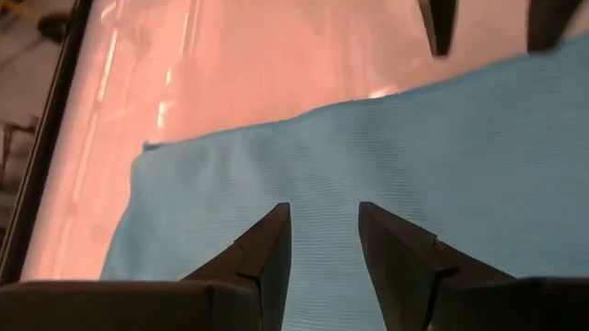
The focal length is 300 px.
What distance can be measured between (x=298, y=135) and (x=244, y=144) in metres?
0.048

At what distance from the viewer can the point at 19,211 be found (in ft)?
1.184

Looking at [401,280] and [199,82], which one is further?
[199,82]

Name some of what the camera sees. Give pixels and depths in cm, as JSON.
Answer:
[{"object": "towel", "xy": [368, 165], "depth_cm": 18.7}]

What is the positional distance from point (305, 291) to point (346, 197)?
6.3 cm

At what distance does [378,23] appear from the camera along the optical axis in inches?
8.40

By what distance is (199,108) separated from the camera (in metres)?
0.280

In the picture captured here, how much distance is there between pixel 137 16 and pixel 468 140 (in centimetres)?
41.9

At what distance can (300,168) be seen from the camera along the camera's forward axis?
8.27 inches

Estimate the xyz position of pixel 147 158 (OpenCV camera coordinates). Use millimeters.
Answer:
(-145, -7, 296)

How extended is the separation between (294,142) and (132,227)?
0.578 ft

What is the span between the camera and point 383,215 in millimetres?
91

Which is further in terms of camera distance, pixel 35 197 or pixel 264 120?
pixel 35 197

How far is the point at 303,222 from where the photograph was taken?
19.7 centimetres

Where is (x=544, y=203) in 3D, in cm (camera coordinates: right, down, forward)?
(11.9, 1.8, 14.1)

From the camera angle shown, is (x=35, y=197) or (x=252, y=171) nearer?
(x=252, y=171)

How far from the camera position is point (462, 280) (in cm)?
5.5

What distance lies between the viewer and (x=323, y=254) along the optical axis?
0.605ft
